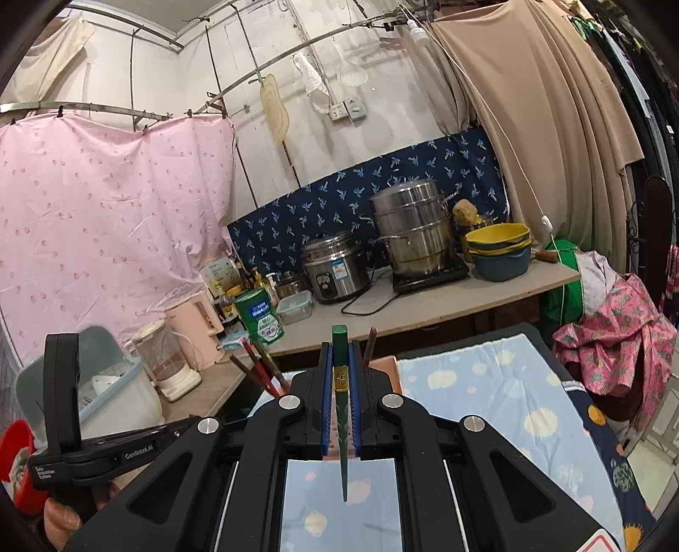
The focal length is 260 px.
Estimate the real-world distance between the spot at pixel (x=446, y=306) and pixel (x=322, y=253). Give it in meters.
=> 0.523 m or so.
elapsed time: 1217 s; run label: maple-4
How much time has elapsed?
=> The elapsed time is 1217 s.
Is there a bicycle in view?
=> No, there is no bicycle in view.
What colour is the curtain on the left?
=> The curtain on the left is pink.
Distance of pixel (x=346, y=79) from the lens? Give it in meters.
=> It's roughly 0.929 m from the lens.
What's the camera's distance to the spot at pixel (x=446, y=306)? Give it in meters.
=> Depth: 0.734 m.
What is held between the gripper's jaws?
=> A green pen-like stick
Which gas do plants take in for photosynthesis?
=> Carbon dioxide
